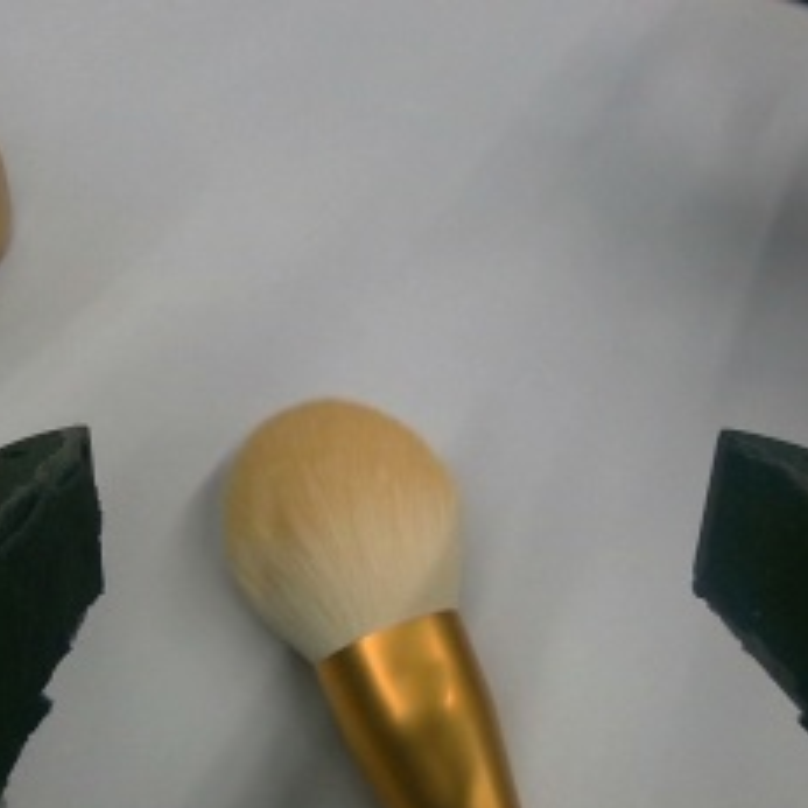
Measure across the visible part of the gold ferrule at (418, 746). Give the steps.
True size ≈ 2.4 cm
Endpoints: (366, 768), (496, 716)
Size in the image = √((496 - 366)² + (768 - 716)²) = 140 px
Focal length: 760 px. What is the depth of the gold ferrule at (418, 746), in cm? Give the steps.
Depth = focal length · true size / size in the image = 760 · 2.4 / 140 = 13.0 cm
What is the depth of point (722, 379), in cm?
20.8
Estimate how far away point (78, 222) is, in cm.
21.7
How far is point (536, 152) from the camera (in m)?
0.26
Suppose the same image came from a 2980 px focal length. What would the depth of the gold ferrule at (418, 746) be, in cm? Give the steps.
Depth = focal length · true size / size in the image = 2980 · 2.4 / 140 = 51.1 cm
